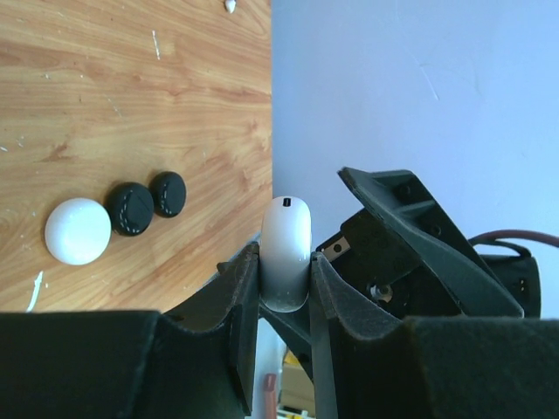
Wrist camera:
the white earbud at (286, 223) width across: 1.9 centimeters.
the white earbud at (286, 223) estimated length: 4.6 centimeters.
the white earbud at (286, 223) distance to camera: 13.1 centimeters.
